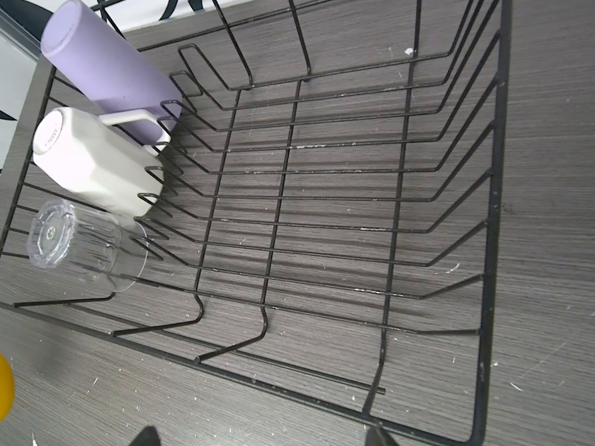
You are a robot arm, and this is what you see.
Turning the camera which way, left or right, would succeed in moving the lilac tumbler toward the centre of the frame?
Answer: left
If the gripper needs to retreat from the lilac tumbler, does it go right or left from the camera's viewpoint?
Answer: right
